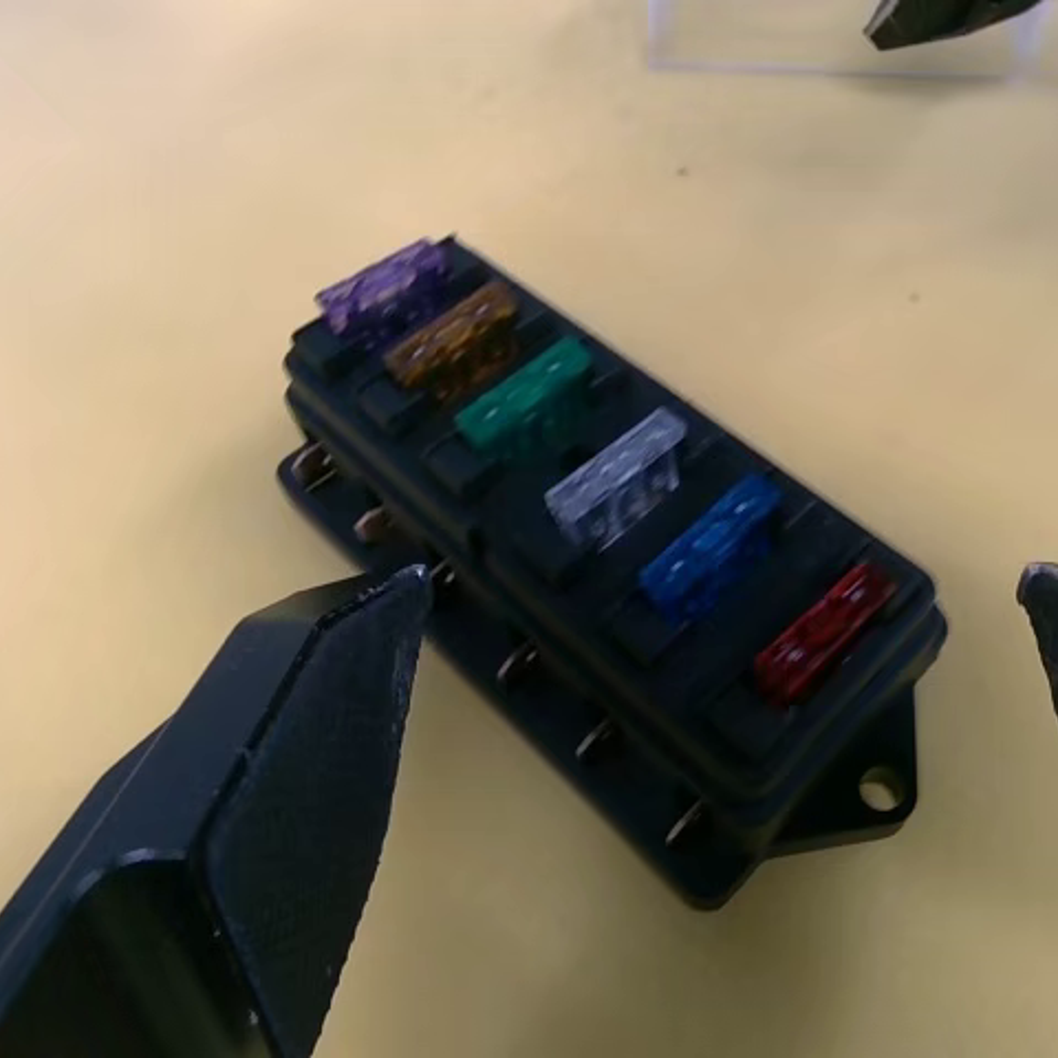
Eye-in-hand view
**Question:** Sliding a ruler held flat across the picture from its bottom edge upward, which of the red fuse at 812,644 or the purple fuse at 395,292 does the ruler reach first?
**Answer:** The red fuse.

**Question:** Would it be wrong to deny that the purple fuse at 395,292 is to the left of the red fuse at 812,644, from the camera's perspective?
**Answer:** Yes.

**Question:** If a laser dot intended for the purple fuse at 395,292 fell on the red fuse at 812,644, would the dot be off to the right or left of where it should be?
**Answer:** Right.

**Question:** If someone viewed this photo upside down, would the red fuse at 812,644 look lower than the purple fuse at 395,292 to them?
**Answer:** No.

